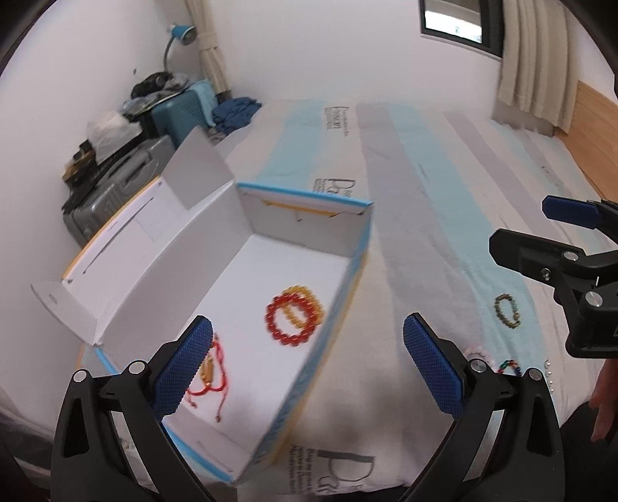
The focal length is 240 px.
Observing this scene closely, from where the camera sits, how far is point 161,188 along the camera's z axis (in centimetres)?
47.5

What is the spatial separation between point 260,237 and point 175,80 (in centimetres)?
86.2

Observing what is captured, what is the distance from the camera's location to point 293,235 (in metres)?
0.411

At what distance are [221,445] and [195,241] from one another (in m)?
0.282

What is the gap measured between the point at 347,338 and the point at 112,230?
1.655ft

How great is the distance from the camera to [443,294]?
1.088 feet

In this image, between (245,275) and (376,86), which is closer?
(245,275)

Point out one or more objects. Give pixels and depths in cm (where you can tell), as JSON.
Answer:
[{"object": "bedspread", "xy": [406, 192], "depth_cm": 52.6}, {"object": "red cord bracelet", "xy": [208, 377]}, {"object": "open white box", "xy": [349, 288]}, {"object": "olive bead bracelet", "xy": [506, 311]}]

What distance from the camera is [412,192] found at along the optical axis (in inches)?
20.68

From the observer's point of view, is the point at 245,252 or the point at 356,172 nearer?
the point at 245,252

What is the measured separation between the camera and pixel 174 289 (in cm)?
31.0

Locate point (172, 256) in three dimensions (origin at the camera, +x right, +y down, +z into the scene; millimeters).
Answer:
(-189, 4, 297)

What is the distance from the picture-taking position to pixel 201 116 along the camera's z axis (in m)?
0.833

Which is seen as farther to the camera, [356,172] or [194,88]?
[194,88]

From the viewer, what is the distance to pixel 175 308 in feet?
1.037

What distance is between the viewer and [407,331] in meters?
0.107

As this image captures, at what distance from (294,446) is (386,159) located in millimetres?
718

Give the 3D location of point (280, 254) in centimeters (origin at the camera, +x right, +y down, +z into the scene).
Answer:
(-4.7, 0.1, 41.6)
